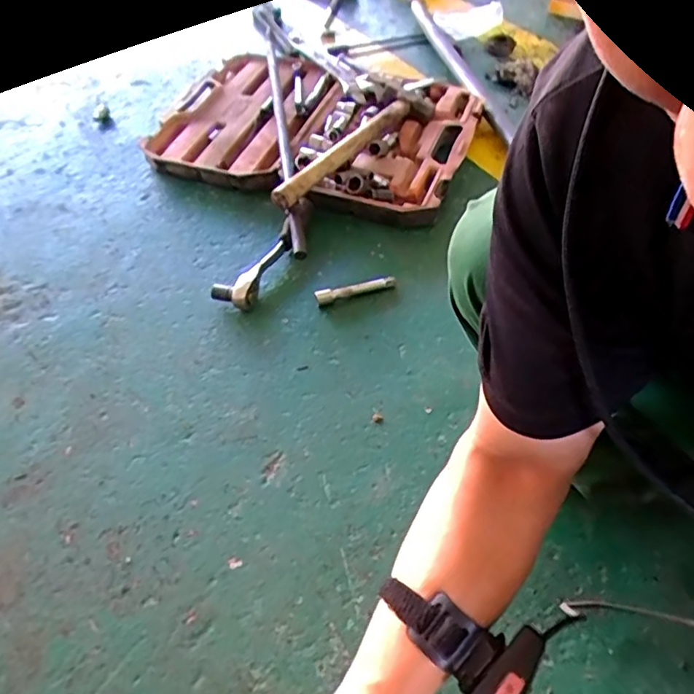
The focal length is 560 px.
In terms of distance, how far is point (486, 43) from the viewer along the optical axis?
1.310 metres

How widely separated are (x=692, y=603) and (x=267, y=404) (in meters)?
0.521

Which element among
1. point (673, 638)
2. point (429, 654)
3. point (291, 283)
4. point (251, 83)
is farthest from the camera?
point (251, 83)

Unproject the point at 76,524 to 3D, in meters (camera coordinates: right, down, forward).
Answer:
(-0.313, 0.205, 0.643)

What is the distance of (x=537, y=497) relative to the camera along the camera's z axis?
1.240 feet

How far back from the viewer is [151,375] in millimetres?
766

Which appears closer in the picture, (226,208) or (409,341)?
(409,341)

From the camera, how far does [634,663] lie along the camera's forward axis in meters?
0.538

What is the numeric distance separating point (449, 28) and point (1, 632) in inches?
55.66

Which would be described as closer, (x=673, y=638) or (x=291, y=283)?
(x=673, y=638)

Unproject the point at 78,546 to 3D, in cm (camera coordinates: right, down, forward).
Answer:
(-30.0, 22.3, 62.2)

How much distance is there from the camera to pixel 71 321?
0.820 m

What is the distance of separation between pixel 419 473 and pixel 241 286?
37.1 cm

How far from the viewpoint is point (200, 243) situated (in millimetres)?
931

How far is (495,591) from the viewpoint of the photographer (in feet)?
1.215

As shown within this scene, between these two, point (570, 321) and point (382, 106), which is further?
point (382, 106)

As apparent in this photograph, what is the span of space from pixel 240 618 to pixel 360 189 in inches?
25.69

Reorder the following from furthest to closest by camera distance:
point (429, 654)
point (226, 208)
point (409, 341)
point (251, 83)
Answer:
point (251, 83)
point (226, 208)
point (409, 341)
point (429, 654)

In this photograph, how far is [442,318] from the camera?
2.650ft

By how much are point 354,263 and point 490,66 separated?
0.686 m

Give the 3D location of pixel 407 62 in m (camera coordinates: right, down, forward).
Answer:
(0.141, -0.660, 1.290)

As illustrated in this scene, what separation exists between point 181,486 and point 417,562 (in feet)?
1.219

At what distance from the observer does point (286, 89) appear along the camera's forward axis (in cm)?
115.0
